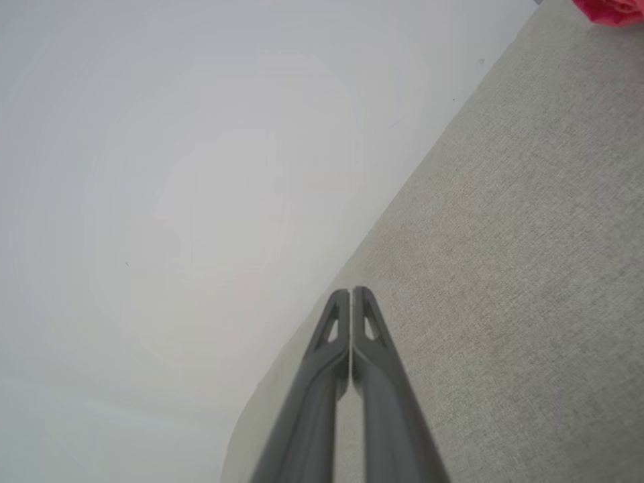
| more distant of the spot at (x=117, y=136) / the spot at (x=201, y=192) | The spot at (x=201, y=192). |
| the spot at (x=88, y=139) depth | 0.548 meters. |
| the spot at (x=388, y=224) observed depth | 0.401 meters. |
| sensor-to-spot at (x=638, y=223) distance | 0.145 meters. |
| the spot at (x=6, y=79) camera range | 0.483 meters. |
